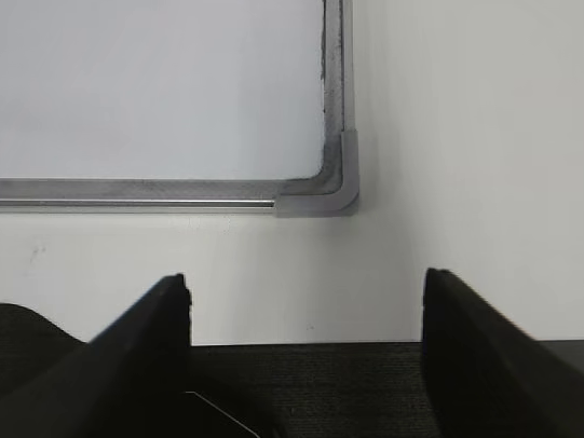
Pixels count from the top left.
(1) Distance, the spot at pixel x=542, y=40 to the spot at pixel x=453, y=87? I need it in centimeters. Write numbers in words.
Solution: Six centimetres.
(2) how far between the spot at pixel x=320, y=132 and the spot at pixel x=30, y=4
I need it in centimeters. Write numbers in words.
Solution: Nineteen centimetres.
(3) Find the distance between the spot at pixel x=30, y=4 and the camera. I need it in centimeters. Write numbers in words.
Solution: Thirty-two centimetres.
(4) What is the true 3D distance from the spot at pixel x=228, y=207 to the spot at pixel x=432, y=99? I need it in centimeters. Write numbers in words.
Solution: Fourteen centimetres.
